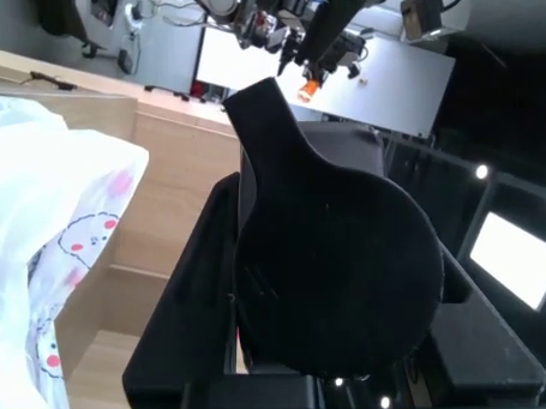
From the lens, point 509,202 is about 366.4 cm away.
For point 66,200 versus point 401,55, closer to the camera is point 66,200.
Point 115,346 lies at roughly 74.2 cm from the camera.
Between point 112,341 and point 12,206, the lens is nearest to point 12,206.
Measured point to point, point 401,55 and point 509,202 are 182.2 cm apart.
